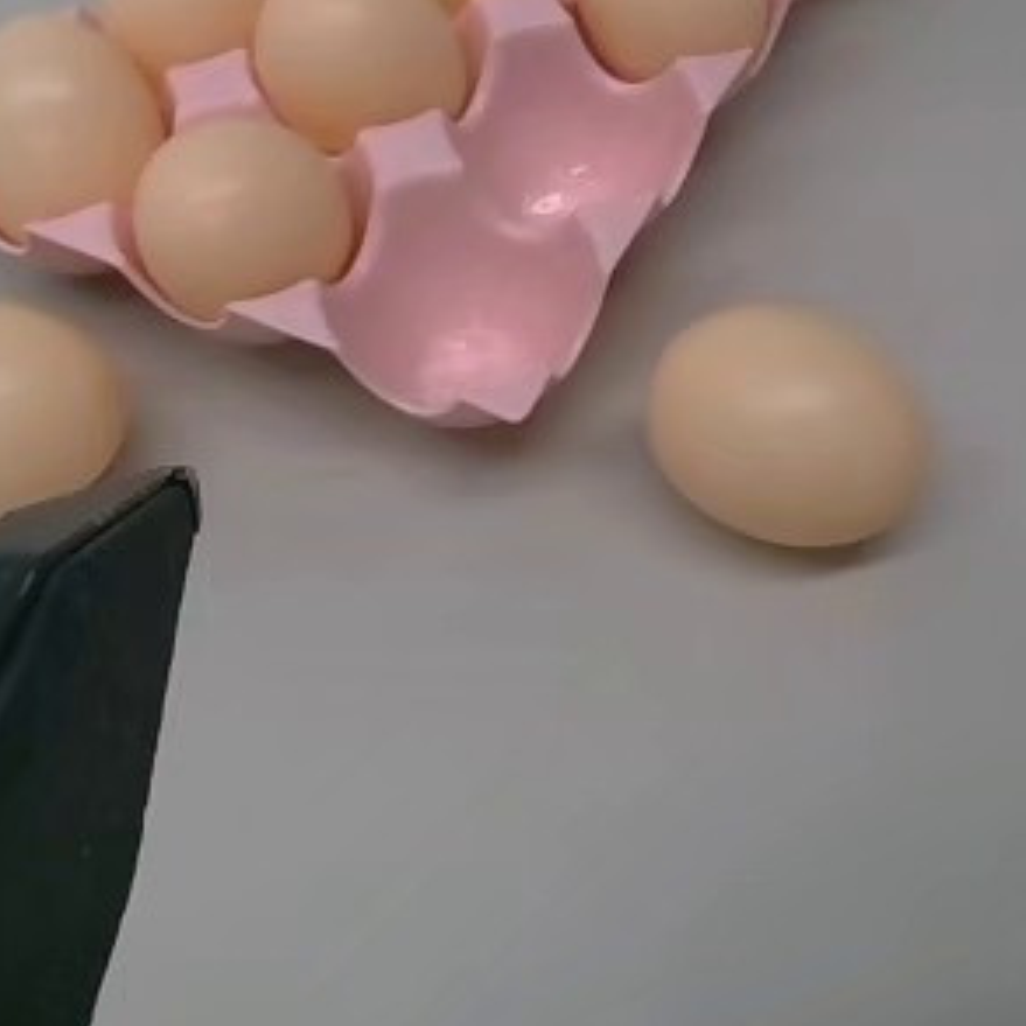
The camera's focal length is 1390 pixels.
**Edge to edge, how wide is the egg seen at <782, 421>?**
0.042 m

